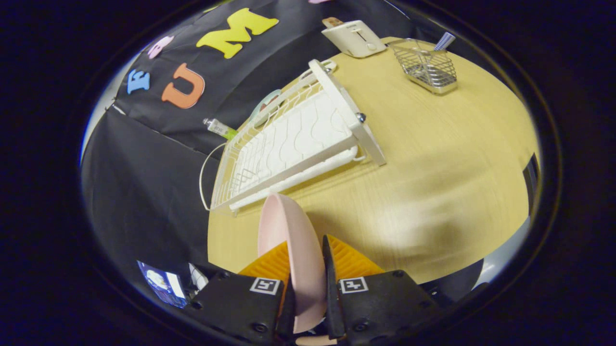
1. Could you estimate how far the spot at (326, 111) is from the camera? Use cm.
That's 29.1 centimeters.
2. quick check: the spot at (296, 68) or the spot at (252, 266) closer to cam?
Going with the spot at (252, 266).
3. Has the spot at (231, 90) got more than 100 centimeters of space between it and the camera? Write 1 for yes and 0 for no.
0
